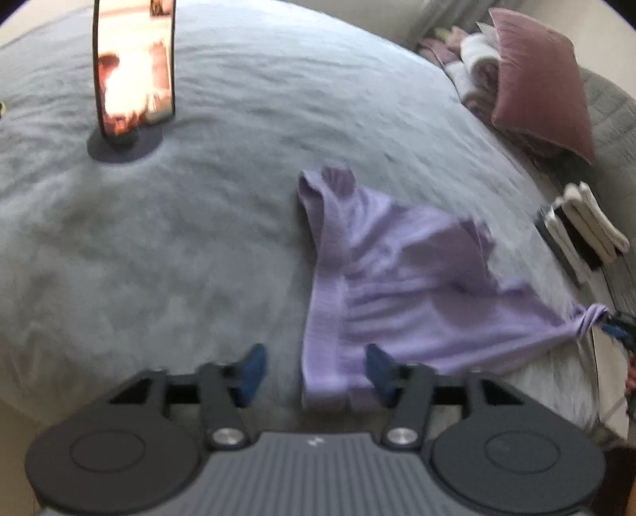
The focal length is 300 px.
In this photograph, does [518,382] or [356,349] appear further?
[518,382]

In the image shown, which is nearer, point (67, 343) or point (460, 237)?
point (67, 343)

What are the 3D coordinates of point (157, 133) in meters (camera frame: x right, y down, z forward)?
(-0.164, -0.152, 0.250)

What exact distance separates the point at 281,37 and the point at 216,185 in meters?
0.598

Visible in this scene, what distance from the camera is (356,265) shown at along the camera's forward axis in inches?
9.21

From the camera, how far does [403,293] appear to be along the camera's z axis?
239 mm

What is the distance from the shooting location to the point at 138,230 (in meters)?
0.190

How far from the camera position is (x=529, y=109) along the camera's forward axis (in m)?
0.653

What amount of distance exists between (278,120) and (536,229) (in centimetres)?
57.5

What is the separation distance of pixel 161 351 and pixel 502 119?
3.579ft

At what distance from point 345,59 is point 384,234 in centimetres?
60.6

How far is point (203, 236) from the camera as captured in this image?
20.9 cm

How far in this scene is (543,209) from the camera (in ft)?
1.822

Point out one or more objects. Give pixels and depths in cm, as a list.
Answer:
- lilac garment (398, 277): 24.2 cm
- bed (159, 246): 19.1 cm
- stand (126, 147): 22.8 cm

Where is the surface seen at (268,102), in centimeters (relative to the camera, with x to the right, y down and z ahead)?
(-6.4, -23.8, 34.2)

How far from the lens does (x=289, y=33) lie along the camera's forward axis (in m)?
0.591

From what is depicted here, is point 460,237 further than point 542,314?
No

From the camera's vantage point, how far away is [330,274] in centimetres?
22.7
